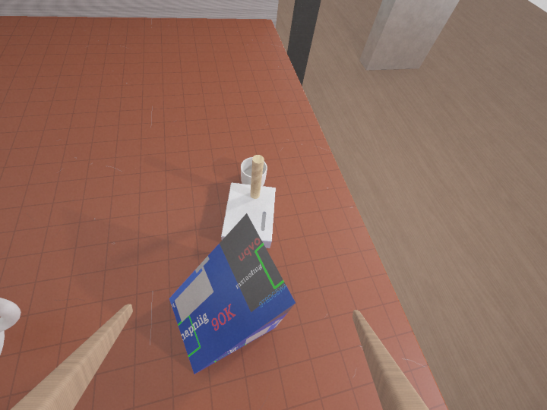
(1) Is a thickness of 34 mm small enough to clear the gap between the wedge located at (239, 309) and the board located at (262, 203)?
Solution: No
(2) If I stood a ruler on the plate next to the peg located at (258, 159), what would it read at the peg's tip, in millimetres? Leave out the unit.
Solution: 59
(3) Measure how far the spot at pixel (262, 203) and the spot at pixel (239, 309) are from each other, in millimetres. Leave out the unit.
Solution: 130
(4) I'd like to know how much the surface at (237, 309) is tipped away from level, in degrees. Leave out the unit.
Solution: 54
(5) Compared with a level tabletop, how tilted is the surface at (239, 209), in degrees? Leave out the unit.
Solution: 0
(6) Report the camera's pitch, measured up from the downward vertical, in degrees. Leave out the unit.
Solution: 33
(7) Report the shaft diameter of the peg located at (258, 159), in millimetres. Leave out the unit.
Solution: 11
